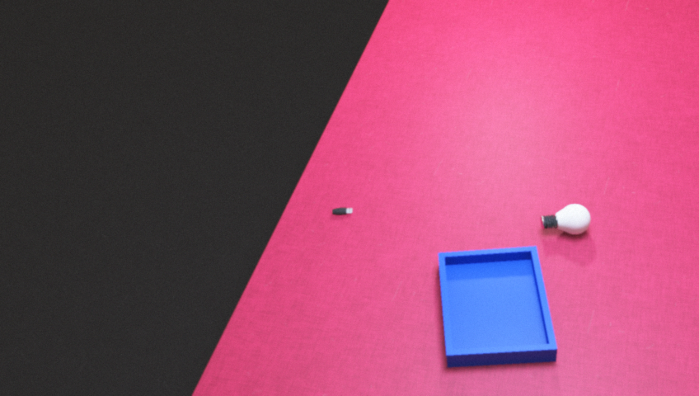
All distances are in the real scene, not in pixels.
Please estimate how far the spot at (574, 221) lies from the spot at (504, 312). about 14 cm
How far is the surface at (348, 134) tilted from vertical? about 90°
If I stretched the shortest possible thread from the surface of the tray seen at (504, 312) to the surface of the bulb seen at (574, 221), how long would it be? about 3 cm
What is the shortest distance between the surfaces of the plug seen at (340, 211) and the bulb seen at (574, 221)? about 23 cm
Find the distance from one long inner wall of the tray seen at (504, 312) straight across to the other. about 10 cm
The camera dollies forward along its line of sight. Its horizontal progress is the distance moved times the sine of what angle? about 47°
